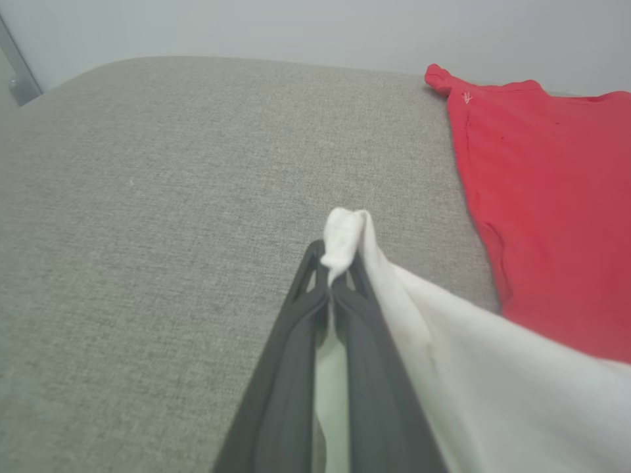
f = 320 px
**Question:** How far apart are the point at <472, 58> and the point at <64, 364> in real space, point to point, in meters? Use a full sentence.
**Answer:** A straight line from the point at <472, 58> to the point at <64, 364> would be 0.580 meters long.

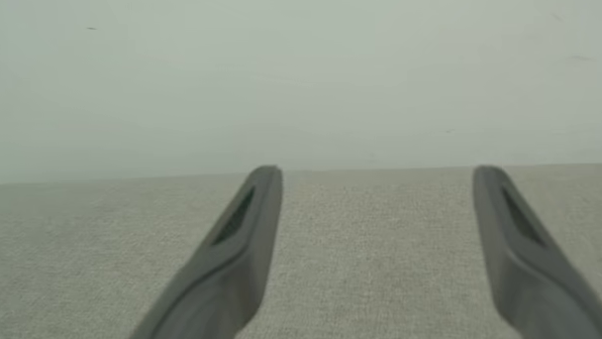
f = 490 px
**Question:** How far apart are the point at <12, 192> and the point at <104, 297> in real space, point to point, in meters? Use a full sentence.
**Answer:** A straight line from the point at <12, 192> to the point at <104, 297> would be 0.342 meters long.

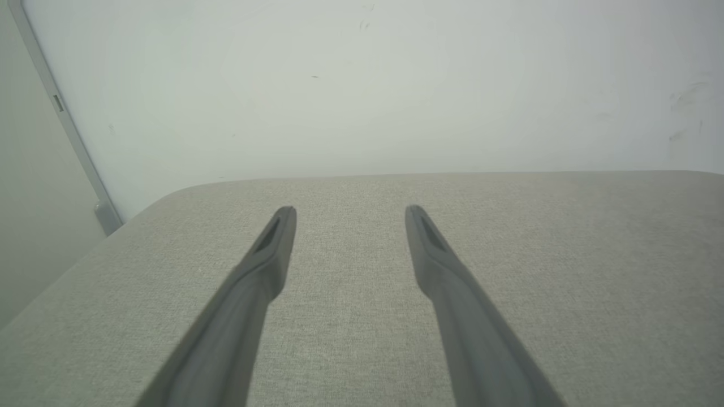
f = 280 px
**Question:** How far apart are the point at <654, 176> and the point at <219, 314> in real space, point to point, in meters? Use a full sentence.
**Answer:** A straight line from the point at <654, 176> to the point at <219, 314> would be 0.696 meters long.

